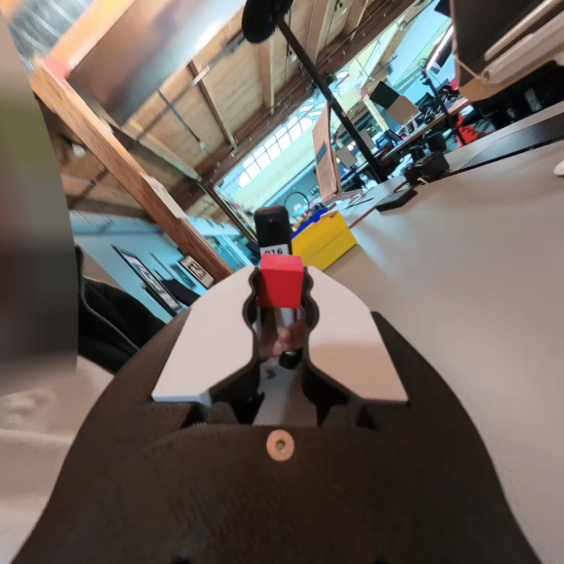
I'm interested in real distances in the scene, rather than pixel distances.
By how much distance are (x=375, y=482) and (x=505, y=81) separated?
397 mm

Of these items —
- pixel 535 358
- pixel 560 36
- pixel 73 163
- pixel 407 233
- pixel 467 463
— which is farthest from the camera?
pixel 73 163

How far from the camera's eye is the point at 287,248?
321 mm

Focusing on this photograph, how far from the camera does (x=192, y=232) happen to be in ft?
6.415

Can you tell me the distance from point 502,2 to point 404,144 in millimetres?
2701

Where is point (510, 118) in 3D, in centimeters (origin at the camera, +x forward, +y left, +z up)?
(191.2, -184.8, 132.3)

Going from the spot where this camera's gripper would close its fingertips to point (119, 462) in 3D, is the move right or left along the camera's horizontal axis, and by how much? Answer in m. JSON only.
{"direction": "left", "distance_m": 0.034}

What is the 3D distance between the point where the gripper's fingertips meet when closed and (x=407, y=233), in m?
0.385

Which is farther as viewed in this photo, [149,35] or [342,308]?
[149,35]

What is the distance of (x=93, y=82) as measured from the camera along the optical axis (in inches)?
75.54

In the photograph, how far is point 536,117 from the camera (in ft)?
1.527

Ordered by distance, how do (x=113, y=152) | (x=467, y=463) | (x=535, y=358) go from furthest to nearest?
1. (x=113, y=152)
2. (x=535, y=358)
3. (x=467, y=463)

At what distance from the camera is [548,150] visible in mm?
332

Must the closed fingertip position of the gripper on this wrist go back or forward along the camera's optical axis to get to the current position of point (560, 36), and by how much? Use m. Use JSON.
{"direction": "forward", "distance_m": 0.045}

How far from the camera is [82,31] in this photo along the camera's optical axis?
1.755 m

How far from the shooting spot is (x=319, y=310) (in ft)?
0.316

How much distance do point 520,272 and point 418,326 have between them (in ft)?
0.301

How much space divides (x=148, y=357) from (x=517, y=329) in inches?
8.90

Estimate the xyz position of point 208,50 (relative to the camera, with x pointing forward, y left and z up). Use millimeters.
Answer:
(3188, 991, 3124)

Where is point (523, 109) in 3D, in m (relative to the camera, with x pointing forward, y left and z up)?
(1.735, -1.773, 1.267)

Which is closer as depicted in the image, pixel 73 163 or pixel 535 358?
pixel 535 358

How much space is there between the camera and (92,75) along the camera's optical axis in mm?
1908

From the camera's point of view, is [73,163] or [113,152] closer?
[113,152]

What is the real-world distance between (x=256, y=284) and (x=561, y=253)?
24.6cm

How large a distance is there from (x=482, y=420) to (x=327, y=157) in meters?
1.336

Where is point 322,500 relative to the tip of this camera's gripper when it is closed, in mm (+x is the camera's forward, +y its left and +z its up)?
(-103, -8, -47)

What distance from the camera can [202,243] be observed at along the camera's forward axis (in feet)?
6.468
